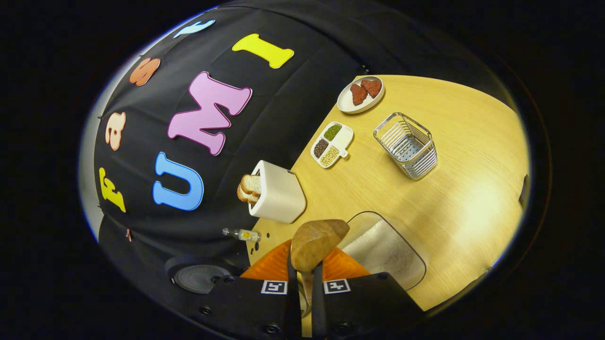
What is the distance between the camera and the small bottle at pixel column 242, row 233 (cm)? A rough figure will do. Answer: 61 cm.
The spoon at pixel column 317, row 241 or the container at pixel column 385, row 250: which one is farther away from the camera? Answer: The container.
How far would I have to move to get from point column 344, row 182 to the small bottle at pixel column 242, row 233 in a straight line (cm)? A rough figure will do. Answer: 53 cm.
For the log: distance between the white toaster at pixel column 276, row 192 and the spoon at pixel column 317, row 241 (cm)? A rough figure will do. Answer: 34 cm.
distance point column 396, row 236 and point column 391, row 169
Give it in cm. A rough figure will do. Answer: 16 cm.
